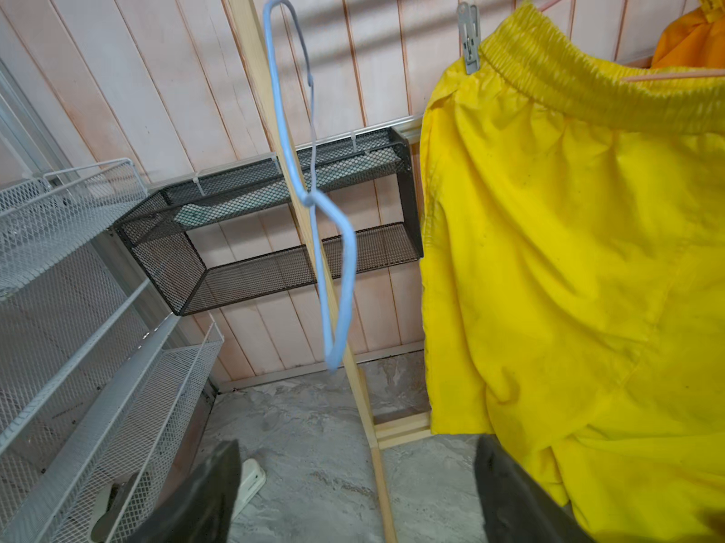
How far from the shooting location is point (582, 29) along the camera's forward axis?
39.9cm

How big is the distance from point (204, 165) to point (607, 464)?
0.60 metres

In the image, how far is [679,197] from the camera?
25.2 centimetres

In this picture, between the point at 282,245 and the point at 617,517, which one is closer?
the point at 617,517

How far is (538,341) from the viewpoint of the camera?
1.212ft

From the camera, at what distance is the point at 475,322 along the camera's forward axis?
1.312 feet

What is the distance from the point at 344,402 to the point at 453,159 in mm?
406

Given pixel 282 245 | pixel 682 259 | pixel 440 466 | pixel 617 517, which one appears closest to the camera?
pixel 682 259

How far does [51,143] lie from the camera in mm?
379

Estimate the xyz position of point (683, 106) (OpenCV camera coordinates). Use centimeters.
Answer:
(21.5, -10.4, 21.1)

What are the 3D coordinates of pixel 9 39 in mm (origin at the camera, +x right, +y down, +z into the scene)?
(-384, -238, 327)

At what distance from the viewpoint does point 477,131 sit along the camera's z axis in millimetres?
316

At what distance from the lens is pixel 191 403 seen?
1.364 ft

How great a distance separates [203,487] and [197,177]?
1.354 feet

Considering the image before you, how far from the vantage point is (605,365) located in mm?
319

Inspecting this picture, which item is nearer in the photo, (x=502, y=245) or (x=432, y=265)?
(x=502, y=245)

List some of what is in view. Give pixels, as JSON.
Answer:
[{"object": "bare blue hanger", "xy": [328, 264]}]

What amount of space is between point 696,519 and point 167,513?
1.536 ft
